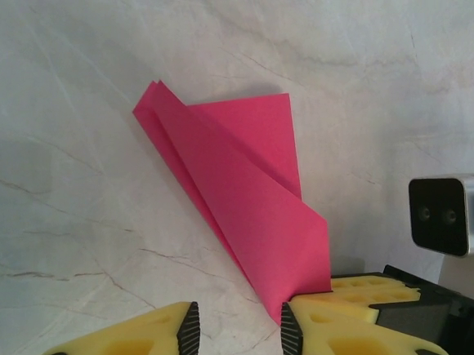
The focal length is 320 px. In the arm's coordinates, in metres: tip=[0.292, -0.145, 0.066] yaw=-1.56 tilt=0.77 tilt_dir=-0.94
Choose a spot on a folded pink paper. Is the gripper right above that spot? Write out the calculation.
Folded pink paper: pixel (242, 204)
Spot straight below the gripper: (165, 279)
Gap right in the image ~ 0.031 m
Gap up in the image ~ 0.030 m
Image right, in the arm's axes = (cos(yaw), sin(yaw)) = (cos(-1.56), sin(-1.56)) = (0.011, -1.000)
Image up, in the arm's axes = (-sin(yaw), cos(yaw)) = (1.000, 0.011)
Move = gap right * image right + gap up * image up = 0.031 * (0.011, -1.000) + 0.030 * (1.000, 0.011) = (0.030, -0.031) m
New position = tip + move = (0.292, -0.145) + (0.030, -0.031) = (0.322, -0.176) m
Length of the move = sqrt(0.030**2 + (-0.031)**2) = 0.043 m
Lined up (within 0.02 m)? 0.043 >= 0.02, so no
